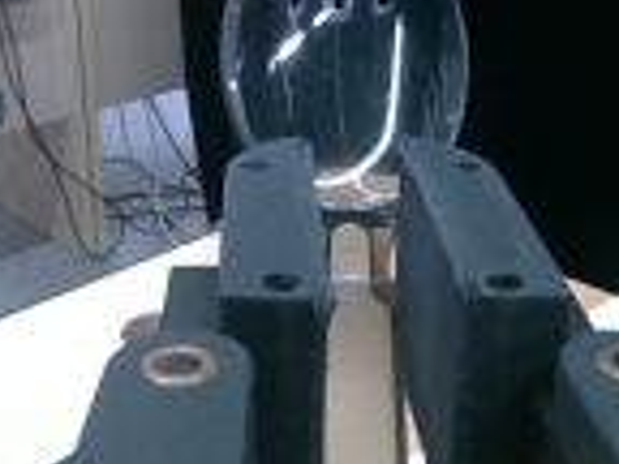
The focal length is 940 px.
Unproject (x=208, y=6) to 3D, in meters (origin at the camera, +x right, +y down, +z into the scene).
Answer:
(-0.173, -0.382, 1.551)

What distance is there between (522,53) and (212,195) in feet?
2.032

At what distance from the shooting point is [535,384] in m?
0.079

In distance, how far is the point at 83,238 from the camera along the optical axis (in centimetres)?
185.7

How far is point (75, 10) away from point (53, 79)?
0.435 ft

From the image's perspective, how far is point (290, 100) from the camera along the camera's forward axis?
0.130 meters

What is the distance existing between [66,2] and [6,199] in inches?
22.64

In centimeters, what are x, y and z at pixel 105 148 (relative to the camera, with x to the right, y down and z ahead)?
(-44.9, -18.4, 201.4)

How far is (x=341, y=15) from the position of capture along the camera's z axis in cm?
13.7

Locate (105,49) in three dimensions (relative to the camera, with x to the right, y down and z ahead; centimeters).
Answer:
(-39.0, -34.8, 173.7)

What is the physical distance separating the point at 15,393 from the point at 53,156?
134.5 cm

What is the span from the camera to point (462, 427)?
81mm

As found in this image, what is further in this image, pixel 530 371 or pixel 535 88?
pixel 535 88

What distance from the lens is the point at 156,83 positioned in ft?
6.056

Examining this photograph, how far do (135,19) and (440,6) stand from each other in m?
1.697

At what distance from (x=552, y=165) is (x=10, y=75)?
36.79 inches

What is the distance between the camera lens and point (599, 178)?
54.56 inches

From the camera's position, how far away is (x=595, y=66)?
133.7 cm

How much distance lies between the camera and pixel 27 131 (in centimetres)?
179.8
